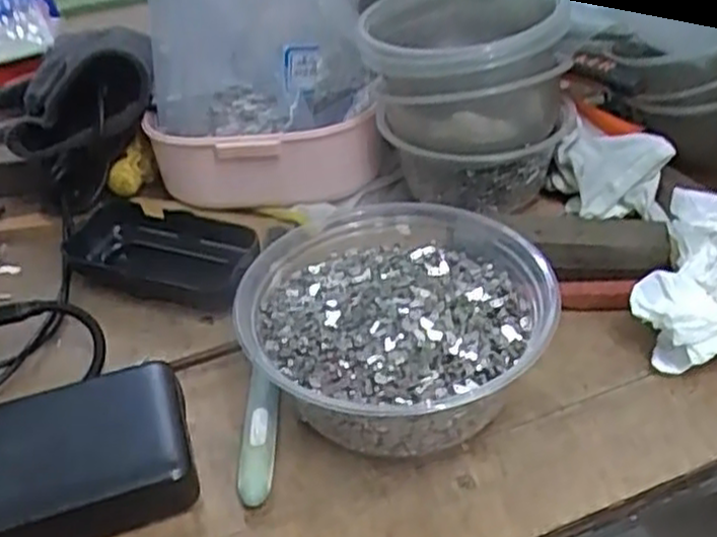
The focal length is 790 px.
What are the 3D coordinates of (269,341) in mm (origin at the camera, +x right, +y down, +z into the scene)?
(-37, 31, 334)

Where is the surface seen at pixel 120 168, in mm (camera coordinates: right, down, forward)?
(-154, -65, 518)

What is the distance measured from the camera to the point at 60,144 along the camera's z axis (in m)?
0.501

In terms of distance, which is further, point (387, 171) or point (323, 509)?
point (387, 171)

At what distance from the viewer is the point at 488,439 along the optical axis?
34.6 centimetres

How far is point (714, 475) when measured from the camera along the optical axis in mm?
335

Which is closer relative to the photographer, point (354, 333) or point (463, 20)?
point (354, 333)

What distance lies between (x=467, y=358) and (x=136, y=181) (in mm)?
303

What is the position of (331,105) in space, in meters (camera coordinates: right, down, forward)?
(-0.018, -0.109, 0.532)

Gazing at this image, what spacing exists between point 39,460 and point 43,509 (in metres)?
0.023

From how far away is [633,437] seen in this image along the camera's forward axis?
34.2 cm

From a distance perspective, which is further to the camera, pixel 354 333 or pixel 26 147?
pixel 26 147

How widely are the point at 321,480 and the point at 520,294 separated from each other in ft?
0.388

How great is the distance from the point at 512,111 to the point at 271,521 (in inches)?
9.71

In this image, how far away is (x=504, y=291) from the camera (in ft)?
1.154

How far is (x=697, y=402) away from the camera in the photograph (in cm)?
35.5

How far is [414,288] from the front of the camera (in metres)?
0.343

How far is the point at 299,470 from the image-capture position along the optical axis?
344mm

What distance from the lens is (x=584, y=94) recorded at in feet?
1.771

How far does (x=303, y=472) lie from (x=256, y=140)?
213mm

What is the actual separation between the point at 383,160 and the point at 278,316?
184mm

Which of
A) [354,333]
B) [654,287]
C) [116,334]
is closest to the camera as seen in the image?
[354,333]

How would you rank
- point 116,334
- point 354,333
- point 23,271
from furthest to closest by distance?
1. point 23,271
2. point 116,334
3. point 354,333
